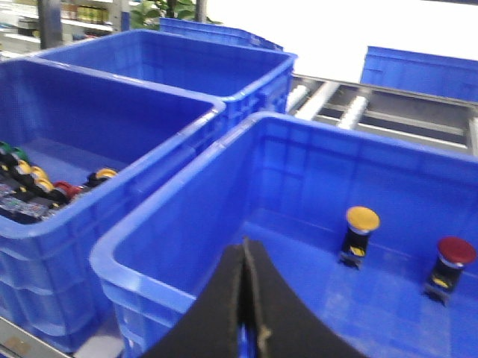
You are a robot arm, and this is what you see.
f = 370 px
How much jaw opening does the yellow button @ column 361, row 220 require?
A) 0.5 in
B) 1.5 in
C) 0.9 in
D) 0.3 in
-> B) 1.5 in
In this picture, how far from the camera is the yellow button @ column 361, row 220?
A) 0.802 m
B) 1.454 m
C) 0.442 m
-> C) 0.442 m
